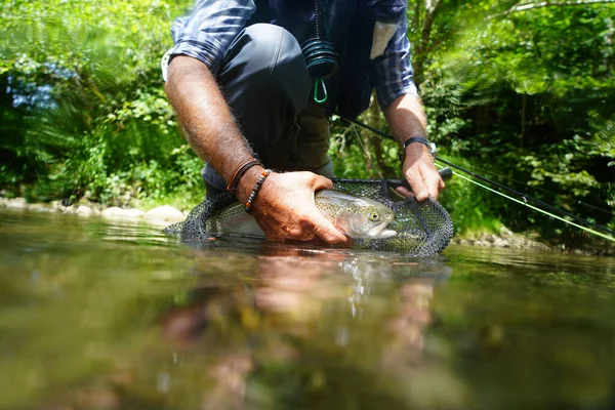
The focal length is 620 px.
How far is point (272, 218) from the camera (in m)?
0.800
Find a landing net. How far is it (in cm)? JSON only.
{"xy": [407, 222], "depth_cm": 95.1}
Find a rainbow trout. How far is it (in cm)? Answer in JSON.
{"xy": [325, 202], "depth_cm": 88.5}
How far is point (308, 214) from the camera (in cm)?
77.0
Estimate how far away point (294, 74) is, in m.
1.005
